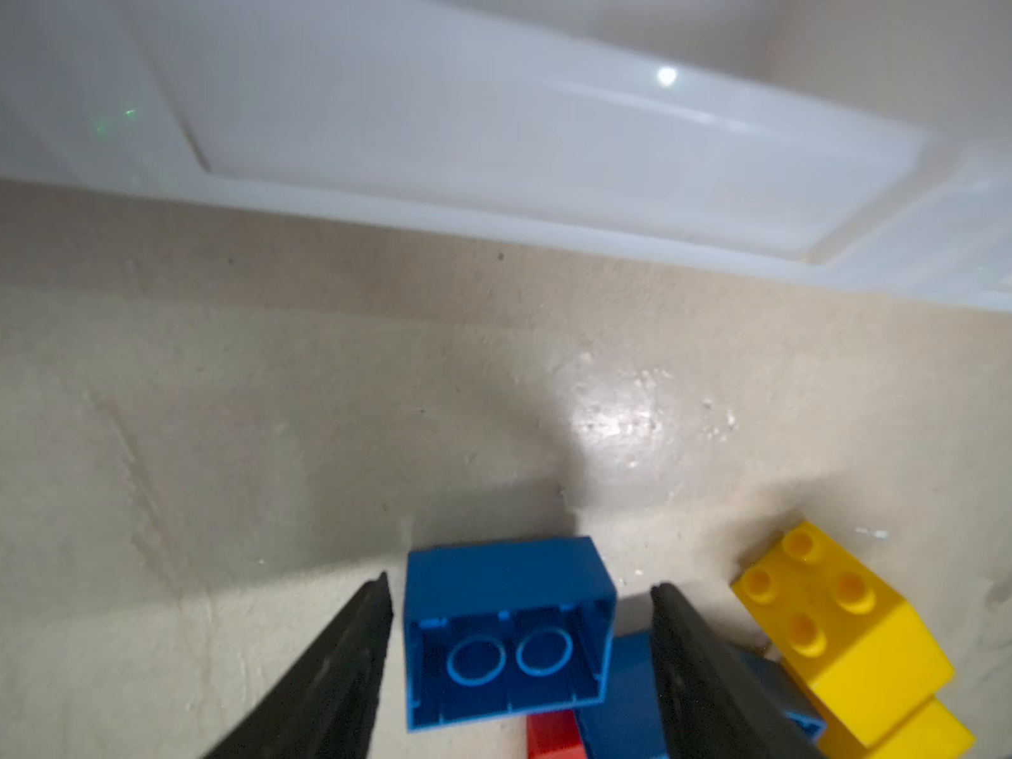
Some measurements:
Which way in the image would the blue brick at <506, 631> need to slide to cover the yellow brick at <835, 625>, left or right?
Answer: right
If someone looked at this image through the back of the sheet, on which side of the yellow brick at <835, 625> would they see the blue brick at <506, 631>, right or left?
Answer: right
